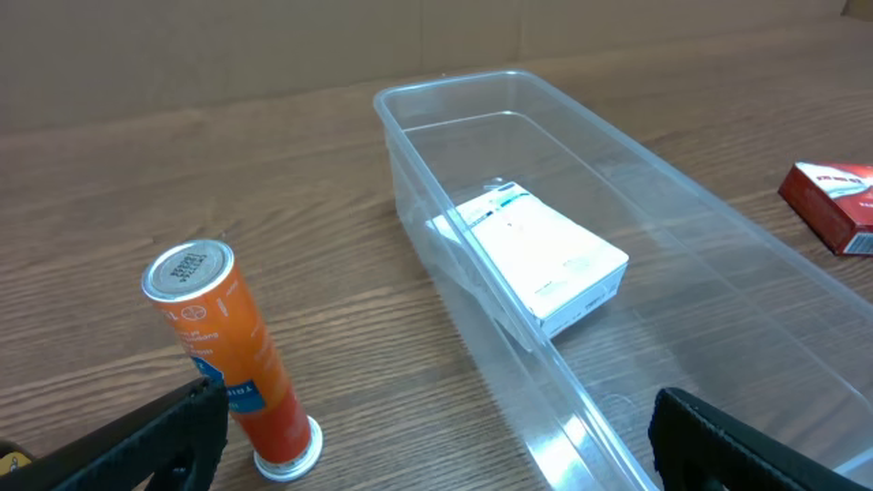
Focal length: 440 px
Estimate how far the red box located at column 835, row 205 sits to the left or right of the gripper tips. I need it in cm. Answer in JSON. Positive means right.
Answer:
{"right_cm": 30.8}
